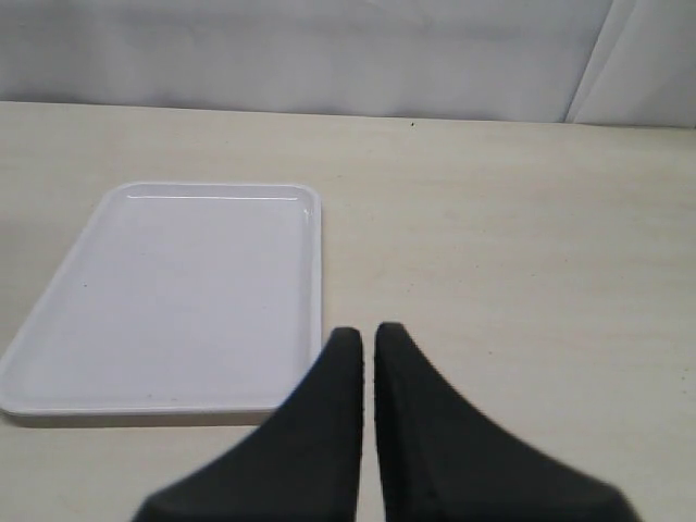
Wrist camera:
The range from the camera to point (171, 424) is 12 in.
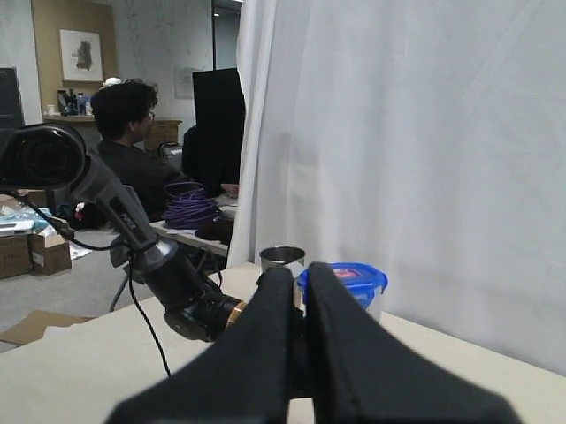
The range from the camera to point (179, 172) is 67 in.
